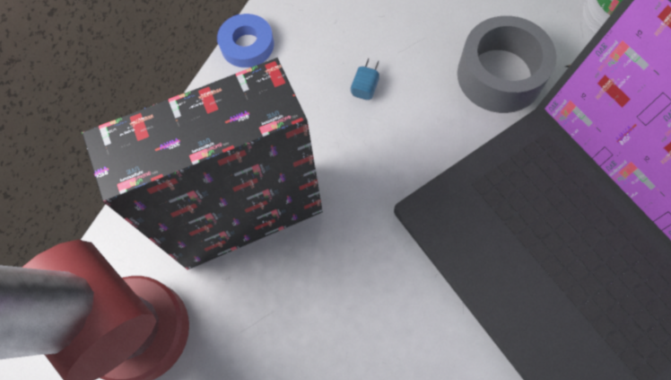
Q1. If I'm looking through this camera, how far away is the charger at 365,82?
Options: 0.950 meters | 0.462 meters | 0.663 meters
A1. 0.663 meters

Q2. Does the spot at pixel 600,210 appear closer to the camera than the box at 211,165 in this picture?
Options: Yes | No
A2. No

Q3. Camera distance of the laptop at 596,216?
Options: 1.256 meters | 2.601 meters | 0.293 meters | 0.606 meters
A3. 0.606 meters

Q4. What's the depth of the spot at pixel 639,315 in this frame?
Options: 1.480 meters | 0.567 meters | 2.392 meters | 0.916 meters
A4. 0.567 meters

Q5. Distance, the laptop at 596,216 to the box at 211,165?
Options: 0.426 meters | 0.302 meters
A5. 0.426 meters

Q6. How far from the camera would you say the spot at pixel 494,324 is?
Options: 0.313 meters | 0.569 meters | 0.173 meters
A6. 0.569 meters

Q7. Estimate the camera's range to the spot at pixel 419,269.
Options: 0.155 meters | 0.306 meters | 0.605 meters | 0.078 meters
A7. 0.605 meters

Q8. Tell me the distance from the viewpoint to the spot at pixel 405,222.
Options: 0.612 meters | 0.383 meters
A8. 0.612 meters

